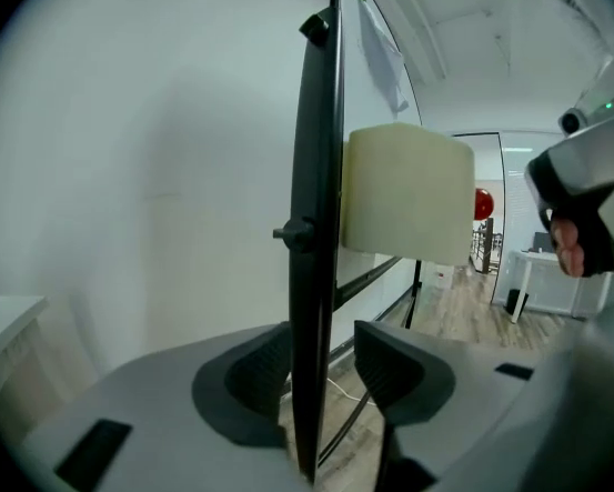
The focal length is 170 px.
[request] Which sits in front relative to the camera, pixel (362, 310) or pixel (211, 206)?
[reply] Pixel (211, 206).
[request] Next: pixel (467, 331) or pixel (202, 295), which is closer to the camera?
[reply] Pixel (202, 295).
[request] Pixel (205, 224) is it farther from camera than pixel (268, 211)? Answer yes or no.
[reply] No.
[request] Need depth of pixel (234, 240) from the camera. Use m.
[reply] 0.504 m.
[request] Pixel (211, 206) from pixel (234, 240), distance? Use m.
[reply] 0.124 m.
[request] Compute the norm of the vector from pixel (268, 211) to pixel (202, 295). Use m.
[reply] 0.340 m.
